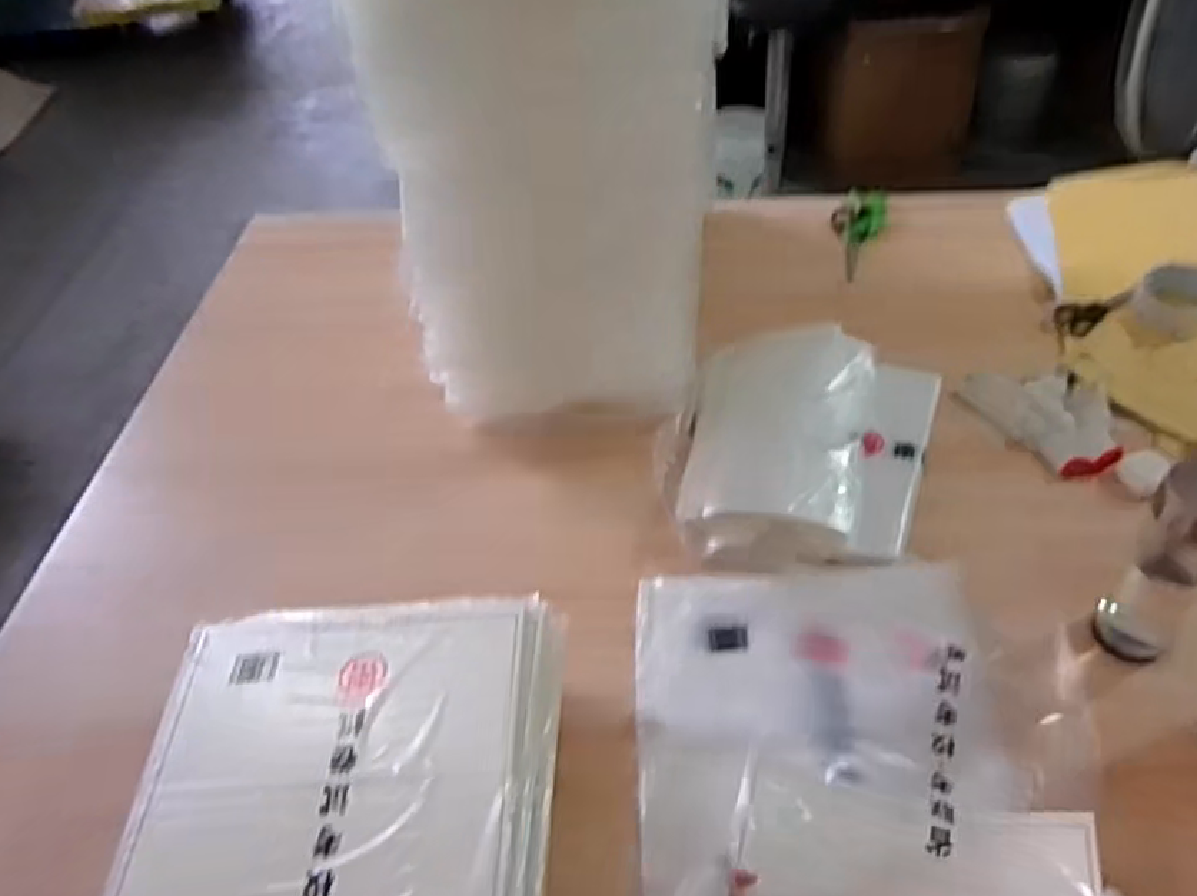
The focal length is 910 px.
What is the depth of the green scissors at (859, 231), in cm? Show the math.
Edge pixels: (887, 201), (844, 270)
Physical span parallel to the image plane ~ 11.3 cm
Apparent span = sqrt((887 - 844)**2 + (270 - 201)**2) = 81 px
Depth = focal length * physical span / apparent span = 910 * 11.3 / 81 = 127.0 cm
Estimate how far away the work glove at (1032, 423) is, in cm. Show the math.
Edge pixels: (974, 375), (1106, 473)
Physical span parallel to the image plane ~ 17.3 cm
Apparent span = sqrt((1106 - 974)**2 + (473 - 375)**2) = 164 px
Depth = focal length * physical span / apparent span = 910 * 17.3 / 164 = 96.0 cm
